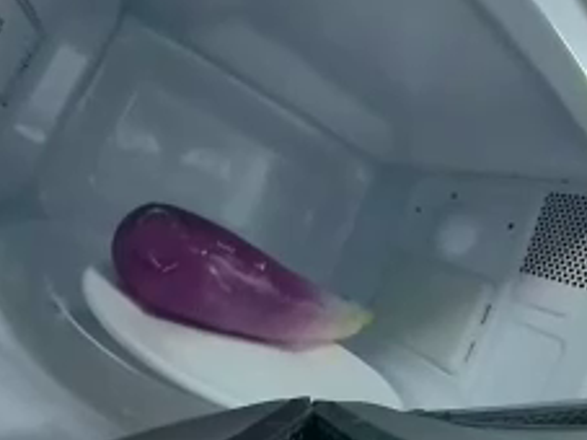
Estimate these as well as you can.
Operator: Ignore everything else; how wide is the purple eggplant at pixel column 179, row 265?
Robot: It's about 4.0 cm across.
